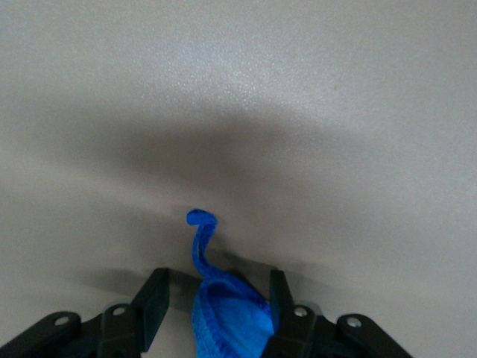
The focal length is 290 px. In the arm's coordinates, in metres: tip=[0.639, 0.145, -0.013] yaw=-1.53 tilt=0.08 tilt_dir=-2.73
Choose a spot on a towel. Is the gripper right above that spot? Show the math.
Towel: pixel (223, 318)
Going straight down, the gripper lands at: (221, 285)
Gap right in the image ≈ 0.002 m
Gap up in the image ≈ -0.002 m
Image right, in the arm's axes = (cos(yaw), sin(yaw)) = (cos(-1.53), sin(-1.53)) = (0.041, -0.999)
Image up, in the arm's axes = (-sin(yaw), cos(yaw)) = (0.999, 0.041)
Move = gap right × image right + gap up × image up = 0.002 × (0.041, -0.999) + (-0.002) × (0.999, 0.041) = (-0.002, -0.002) m
Target = tip + move = (0.639, 0.145) + (-0.002, -0.002) = (0.637, 0.143) m
Distance to move = √((-0.002)² + (-0.002)²) = 0.003 m
Lined up (within 0.02 m)? 0.003 < 0.02, so yes
